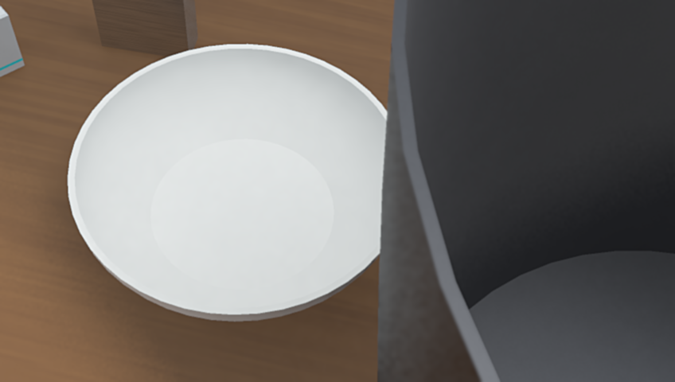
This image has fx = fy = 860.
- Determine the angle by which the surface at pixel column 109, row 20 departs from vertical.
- approx. 0 deg
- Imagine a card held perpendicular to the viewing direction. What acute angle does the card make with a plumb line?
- approx. 54 deg
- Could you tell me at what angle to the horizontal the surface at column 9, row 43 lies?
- approx. 90 deg
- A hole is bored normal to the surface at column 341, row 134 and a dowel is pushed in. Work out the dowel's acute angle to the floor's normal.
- approx. 44 deg
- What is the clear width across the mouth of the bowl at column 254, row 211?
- approx. 11.6 centimeters
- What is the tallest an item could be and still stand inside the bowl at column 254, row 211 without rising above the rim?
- approx. 2.9 centimeters
